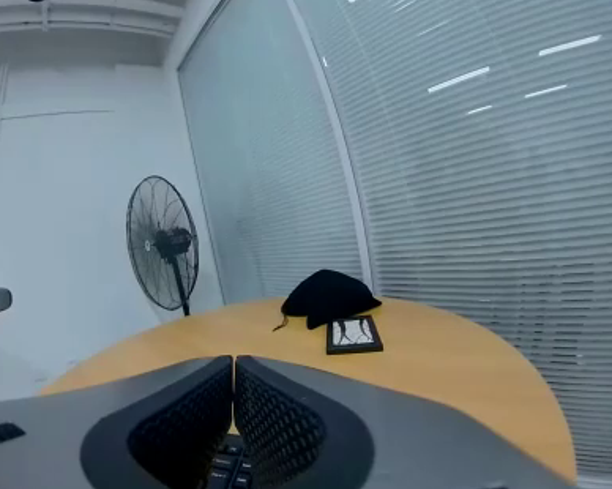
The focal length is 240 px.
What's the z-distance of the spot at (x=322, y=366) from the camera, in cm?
approximately 43.3 centimetres
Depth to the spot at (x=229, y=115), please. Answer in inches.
approximately 45.5 inches
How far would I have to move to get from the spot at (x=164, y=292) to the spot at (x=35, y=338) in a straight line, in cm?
approximately 89.8 centimetres
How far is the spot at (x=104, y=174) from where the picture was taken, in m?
approximately 1.172 metres
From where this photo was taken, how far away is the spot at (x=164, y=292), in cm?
approximately 124.2 centimetres
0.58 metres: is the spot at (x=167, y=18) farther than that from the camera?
yes
